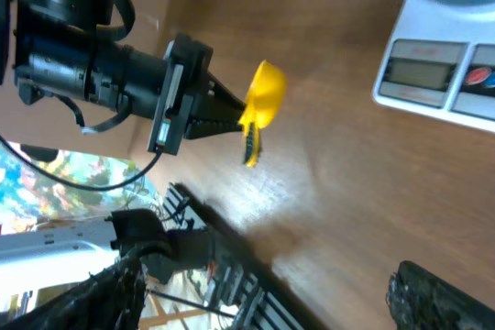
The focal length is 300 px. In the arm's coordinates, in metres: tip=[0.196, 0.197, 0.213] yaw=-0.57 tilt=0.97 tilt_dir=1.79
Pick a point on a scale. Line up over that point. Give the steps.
Scale: at (472, 71)
Where the gripper would land: (463, 243)
Gap right in the image ≈ 0.025 m
Gap up in the image ≈ 0.139 m
Image right, in the arm's axes = (cos(yaw), sin(yaw)) = (cos(-0.57), sin(-0.57)) = (0.842, -0.540)
Image up, in the arm's axes = (-sin(yaw), cos(yaw)) = (0.540, 0.842)
Move = gap right × image right + gap up × image up = 0.025 × (0.842, -0.540) + 0.139 × (0.540, 0.842) = (0.096, 0.104) m
Target = tip + move = (0.196, 0.197) + (0.096, 0.104) = (0.292, 0.301) m
Length of the move = √(0.096² + 0.104²) = 0.142 m
Lined up already (within 0.02 m)? 0.142 ≥ 0.02, so no
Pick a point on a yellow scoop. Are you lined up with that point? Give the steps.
Yellow scoop: at (267, 91)
Where the gripper would land: (463, 243)
Gap right in the image ≈ -0.118 m
Gap up in the image ≈ 0.136 m
Image right, in the arm's axes = (cos(yaw), sin(yaw)) = (cos(-0.57), sin(-0.57)) = (0.842, -0.540)
Image up, in the arm's axes = (-sin(yaw), cos(yaw)) = (0.540, 0.842)
Move = gap right × image right + gap up × image up = -0.118 × (0.842, -0.540) + 0.136 × (0.540, 0.842) = (-0.026, 0.178) m
Target = tip + move = (0.196, 0.197) + (-0.026, 0.178) = (0.170, 0.375) m
Length of the move = √((-0.026)² + 0.178²) = 0.180 m
Lined up (within 0.02 m)? 0.180 ≥ 0.02, so no
